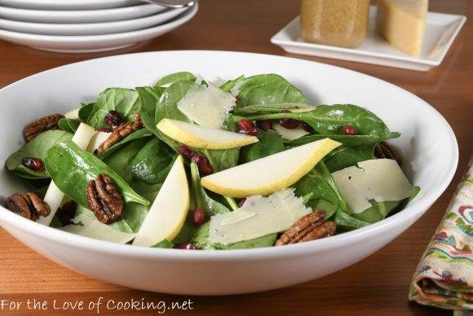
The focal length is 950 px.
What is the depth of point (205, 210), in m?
0.497
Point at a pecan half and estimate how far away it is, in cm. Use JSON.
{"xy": [307, 229], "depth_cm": 46.5}
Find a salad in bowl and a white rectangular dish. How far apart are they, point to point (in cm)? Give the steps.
Salad in bowl: pixel (209, 166), depth ≈ 51.4 cm
White rectangular dish: pixel (380, 46), depth ≈ 86.6 cm
Difference in the image plane ≈ 18.1 cm
Depth difference = 86.6 - 51.4 = 35.2 cm
Distance = sqrt(difference in the image plane^2 + depth difference^2) = sqrt(18.1^2 + 35.2^2) = 39.6 cm
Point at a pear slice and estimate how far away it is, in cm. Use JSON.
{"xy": [268, 171], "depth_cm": 49.5}
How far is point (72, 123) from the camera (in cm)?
57.2
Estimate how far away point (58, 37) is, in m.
0.777
